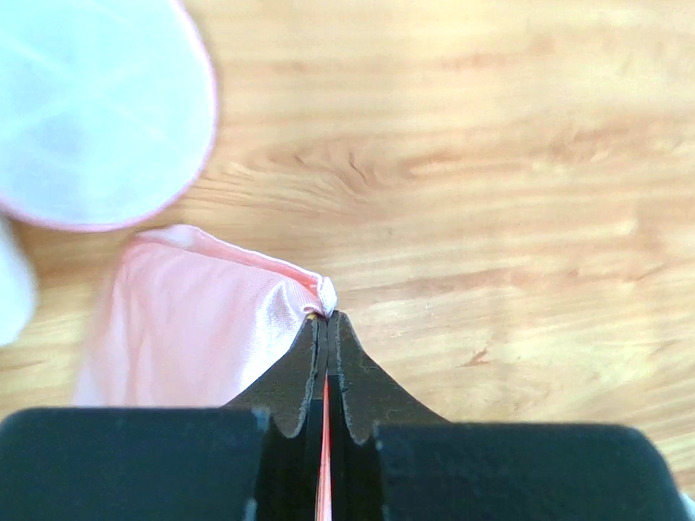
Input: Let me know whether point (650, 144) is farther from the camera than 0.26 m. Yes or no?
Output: yes
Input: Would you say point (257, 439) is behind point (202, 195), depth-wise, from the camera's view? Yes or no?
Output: no
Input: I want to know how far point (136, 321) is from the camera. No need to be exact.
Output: approx. 0.32 m
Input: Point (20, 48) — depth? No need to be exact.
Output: approx. 0.24 m
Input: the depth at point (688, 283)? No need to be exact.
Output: approx. 0.44 m
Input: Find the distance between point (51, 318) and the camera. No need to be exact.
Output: approx. 0.32 m
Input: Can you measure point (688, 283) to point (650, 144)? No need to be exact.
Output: approx. 0.13 m
